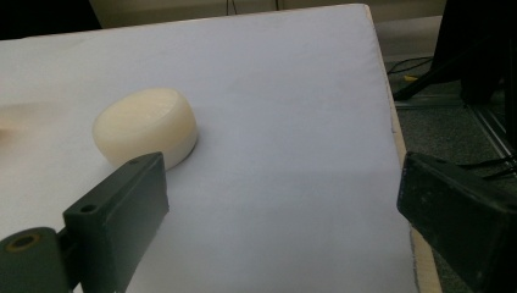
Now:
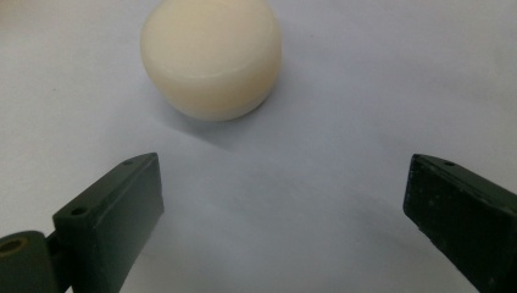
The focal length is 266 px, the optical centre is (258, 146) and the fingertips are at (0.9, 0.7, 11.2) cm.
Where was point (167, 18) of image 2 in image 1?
[110, 112]
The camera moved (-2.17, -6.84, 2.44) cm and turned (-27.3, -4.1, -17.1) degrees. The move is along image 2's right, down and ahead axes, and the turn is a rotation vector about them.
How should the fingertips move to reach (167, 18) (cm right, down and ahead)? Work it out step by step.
Same point in image 1: (110, 112)
Lens distortion: small
Without the rotation = (110, 112) rotated by (27.3, 4.1, 17.1) degrees = (142, -84)
Parallax in y = -84 − 18 = -102 px
Pixels from centre = -84 − 146 = -230 px
Depth = (focal length × move down − pixels from centre × move ahead) ÷ parallax = (266 × (-6.84) − (-230) × 2.44) ÷ (-102) = (-1819.44 − (-561.2)) ÷ (-102) = -1258.24 ÷ (-102) = 12.3 cm
Right of the camera = (x − centre x) × depth ÷ focal length = (167 − 258) × 12.3 ÷ 266 = -4.2 cm
Down from the camera = (y − centre y) × depth ÷ focal length = (18 − 146) × 12.3 ÷ 266 = -5.9 cm
From the fingertips = (right, down, depth) − fingertips = (-4.2, -5.9, 12.3) − (0.9, 0.7, 11.2) = (-5.1, -6.6, 1.1) cm
Between the fingers? no
